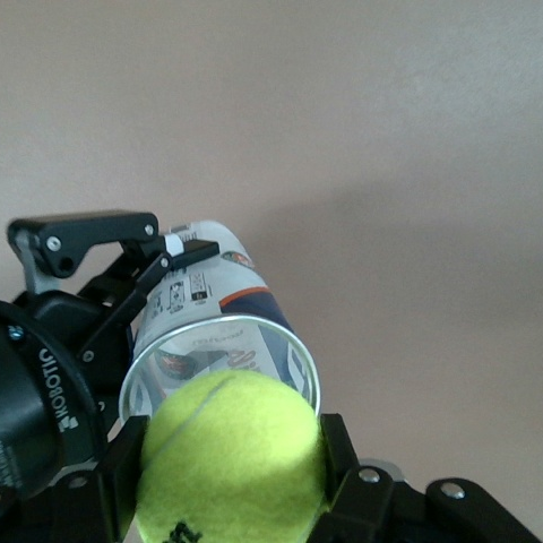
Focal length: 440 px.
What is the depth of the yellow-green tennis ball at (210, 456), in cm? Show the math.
True span ~ 5.4 cm
Endpoints: (141, 456), (322, 456)
Span in the image = 322 - 141 = 181 px
Depth = focal length * true span / span in the image = 440 * 5.4 / 181 = 13.1 cm
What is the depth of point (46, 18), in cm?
38.8
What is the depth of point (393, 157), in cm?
38.2
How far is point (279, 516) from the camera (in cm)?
11.7
